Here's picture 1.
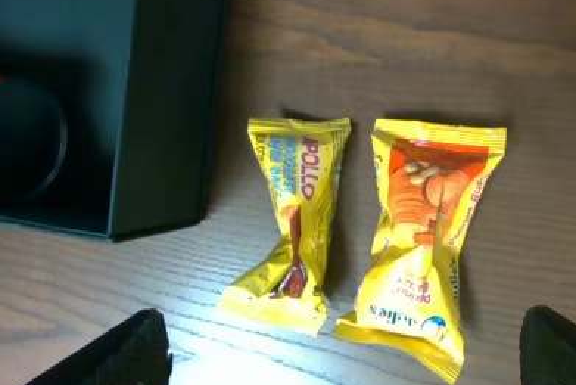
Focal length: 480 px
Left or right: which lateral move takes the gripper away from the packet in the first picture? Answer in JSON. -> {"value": "left"}
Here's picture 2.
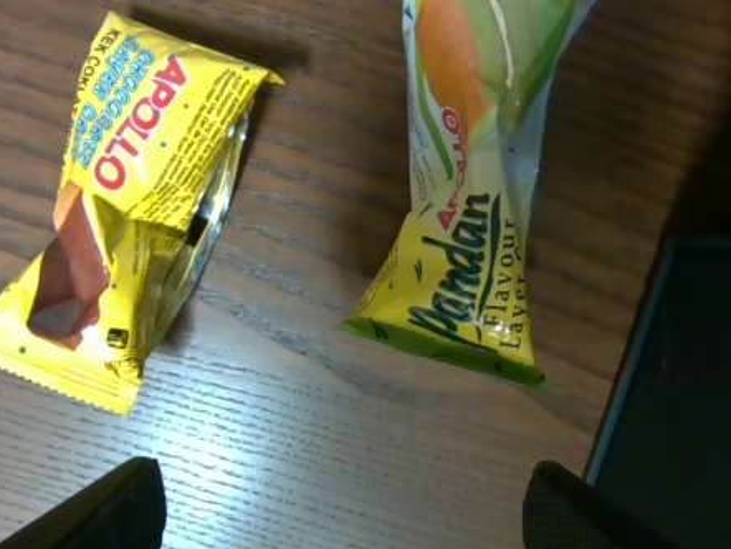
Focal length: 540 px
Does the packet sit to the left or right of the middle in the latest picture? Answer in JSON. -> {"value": "left"}
